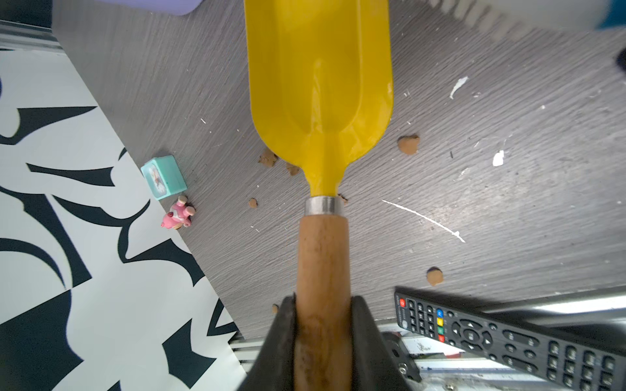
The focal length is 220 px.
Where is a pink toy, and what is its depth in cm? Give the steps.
Position in the image: (177, 219)
Opposite edges: (170, 209), (190, 224)
Size in the image = √((190 − 170)² + (224 − 209)²) = 25 px
Actual size ≈ 4.2 cm
Distance = focal length × actual size ÷ size in the image = 220 × 4.2 ÷ 25 = 37.0 cm
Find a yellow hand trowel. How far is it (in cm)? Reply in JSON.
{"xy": [318, 44], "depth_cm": 9.5}
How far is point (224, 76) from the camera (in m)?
0.26
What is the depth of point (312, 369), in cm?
6.7
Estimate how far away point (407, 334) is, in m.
0.25
